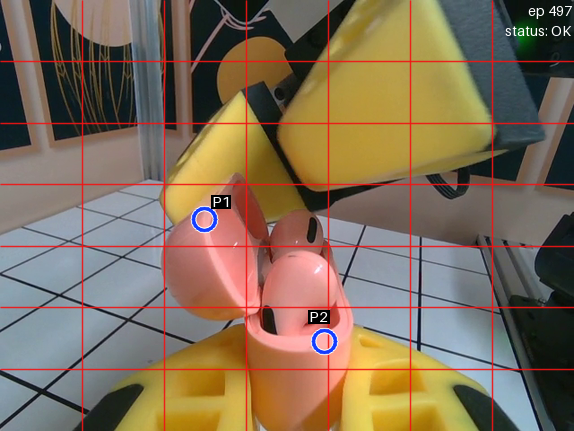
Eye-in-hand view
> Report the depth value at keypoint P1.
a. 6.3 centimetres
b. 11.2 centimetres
a.
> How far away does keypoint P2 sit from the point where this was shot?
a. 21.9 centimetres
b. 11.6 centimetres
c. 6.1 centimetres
c.
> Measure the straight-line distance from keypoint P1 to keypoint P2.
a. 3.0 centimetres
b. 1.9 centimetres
a.
